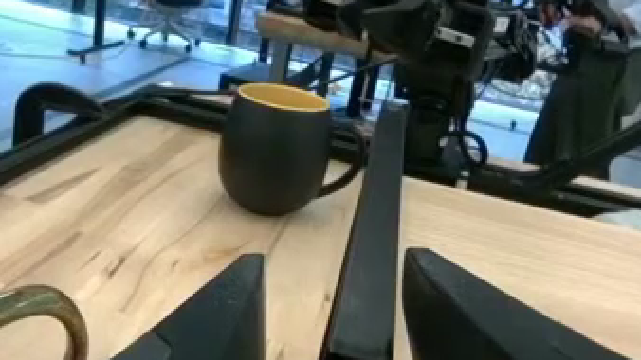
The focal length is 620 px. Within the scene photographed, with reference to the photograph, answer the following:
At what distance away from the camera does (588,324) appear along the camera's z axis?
518 mm

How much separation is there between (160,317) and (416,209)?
1.119 feet

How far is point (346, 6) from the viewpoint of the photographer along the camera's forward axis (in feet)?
1.99

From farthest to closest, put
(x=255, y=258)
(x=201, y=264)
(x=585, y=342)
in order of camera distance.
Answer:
(x=201, y=264)
(x=255, y=258)
(x=585, y=342)

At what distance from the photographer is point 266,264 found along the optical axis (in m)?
0.52

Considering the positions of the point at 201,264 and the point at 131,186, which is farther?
the point at 131,186

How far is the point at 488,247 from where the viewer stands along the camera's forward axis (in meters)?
0.62

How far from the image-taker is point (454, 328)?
83 millimetres

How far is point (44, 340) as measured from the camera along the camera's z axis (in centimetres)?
36.7

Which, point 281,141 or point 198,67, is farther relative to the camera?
point 198,67

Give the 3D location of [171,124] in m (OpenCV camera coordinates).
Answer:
(-0.202, -0.076, 0.818)

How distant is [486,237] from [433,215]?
60 millimetres

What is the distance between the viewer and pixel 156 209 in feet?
1.89

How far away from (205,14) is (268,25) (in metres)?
2.65

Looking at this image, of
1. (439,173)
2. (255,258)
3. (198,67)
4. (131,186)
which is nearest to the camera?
(255,258)

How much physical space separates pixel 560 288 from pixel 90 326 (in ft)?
1.33

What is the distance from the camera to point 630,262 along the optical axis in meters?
0.66

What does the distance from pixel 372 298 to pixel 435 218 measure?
22.06 inches

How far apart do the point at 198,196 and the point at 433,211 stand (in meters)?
0.26

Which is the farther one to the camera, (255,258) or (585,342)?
(255,258)

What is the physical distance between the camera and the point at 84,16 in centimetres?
498.5

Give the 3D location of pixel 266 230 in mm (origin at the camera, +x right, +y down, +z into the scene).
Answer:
(-52, 47, 579)

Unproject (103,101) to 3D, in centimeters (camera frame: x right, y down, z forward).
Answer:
(-28.5, -10.3, 78.5)
